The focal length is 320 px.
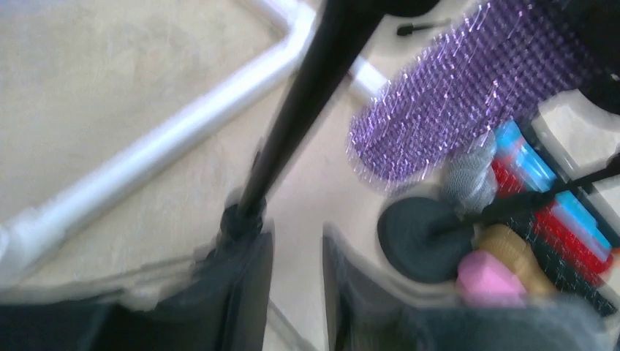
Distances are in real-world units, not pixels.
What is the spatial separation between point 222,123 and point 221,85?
0.049 m

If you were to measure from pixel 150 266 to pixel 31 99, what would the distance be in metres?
0.195

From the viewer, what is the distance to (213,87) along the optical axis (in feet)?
1.128

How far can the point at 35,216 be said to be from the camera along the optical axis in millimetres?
235

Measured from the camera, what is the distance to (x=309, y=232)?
315 millimetres

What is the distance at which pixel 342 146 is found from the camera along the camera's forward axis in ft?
1.176

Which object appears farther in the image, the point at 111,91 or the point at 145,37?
the point at 145,37

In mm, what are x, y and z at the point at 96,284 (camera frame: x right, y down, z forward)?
(-178, 87, 255)

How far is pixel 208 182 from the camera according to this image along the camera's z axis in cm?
30.6

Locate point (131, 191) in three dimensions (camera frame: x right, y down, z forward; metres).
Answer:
(-0.167, 0.013, 0.286)

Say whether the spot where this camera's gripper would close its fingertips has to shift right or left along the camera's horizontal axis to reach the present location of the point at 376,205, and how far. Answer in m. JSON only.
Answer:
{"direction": "right", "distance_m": 0.075}

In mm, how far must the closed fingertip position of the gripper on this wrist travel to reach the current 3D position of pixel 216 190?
180

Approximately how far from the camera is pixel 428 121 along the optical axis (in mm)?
85

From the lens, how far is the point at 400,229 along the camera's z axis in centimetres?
32.5

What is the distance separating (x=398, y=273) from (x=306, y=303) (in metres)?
0.100

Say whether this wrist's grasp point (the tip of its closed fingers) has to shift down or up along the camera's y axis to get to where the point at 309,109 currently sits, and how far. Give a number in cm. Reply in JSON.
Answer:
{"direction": "up", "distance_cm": 3.9}

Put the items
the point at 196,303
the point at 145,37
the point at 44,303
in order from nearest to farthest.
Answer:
the point at 44,303 → the point at 196,303 → the point at 145,37

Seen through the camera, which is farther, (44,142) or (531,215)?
(531,215)

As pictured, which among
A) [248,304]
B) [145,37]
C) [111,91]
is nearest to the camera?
[248,304]

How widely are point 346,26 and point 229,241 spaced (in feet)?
0.333

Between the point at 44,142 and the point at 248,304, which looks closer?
the point at 248,304

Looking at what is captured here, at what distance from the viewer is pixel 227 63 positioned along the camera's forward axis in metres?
0.359

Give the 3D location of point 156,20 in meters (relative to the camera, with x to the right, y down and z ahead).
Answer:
(-0.179, -0.178, 0.356)

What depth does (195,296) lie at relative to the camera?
0.218ft

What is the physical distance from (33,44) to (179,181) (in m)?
0.204

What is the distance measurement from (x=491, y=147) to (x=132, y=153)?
372mm

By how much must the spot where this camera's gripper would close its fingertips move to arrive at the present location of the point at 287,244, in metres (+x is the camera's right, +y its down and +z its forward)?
(-0.018, 0.041, 0.157)
